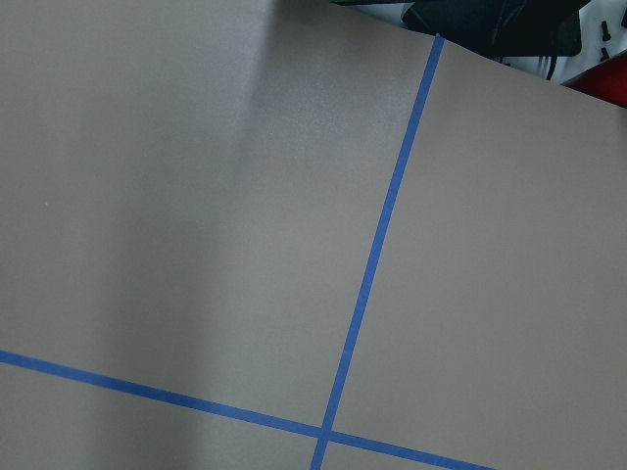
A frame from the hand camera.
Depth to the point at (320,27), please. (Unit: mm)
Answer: 438 mm
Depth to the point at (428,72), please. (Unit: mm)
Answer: 451 mm
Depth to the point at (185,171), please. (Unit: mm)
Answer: 419 mm
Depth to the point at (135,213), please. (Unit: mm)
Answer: 412 mm
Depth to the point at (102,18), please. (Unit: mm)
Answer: 412 mm
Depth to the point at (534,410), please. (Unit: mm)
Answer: 460 mm
